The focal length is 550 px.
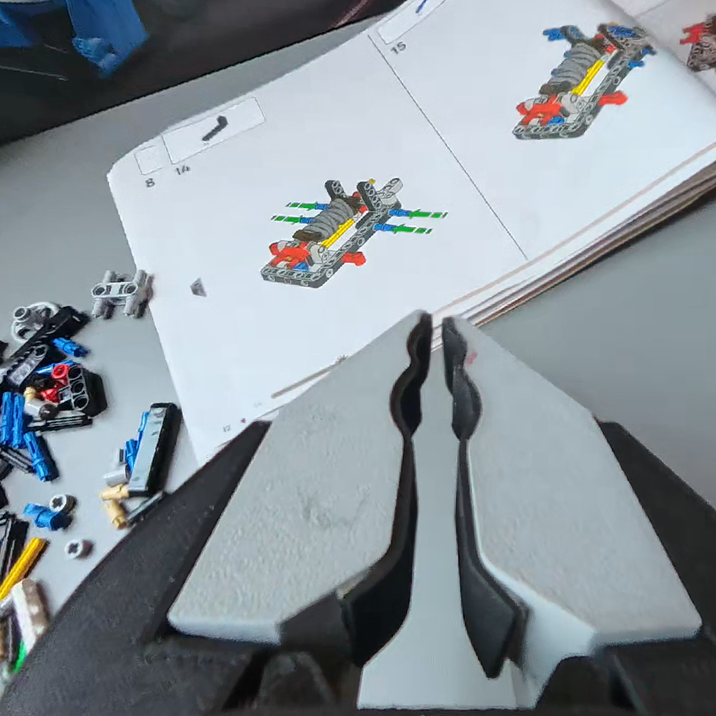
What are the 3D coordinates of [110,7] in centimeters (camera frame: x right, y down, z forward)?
(-12.2, -18.0, 31.1)

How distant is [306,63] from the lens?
32.0cm

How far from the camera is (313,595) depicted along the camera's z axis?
68mm

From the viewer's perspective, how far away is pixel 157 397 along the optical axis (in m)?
0.25

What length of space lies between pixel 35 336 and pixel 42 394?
0.03m

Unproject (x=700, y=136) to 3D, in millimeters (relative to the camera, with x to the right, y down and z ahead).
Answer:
(144, -93, 213)

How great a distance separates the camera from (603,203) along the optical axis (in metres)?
0.22

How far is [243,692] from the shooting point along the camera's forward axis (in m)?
0.06

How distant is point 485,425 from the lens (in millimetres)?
93

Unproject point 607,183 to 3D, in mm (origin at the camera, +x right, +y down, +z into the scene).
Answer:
(108, -75, 224)

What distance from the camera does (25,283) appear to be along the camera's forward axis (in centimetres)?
30.5

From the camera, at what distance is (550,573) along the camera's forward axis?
0.219ft

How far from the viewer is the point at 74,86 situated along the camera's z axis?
1.119ft
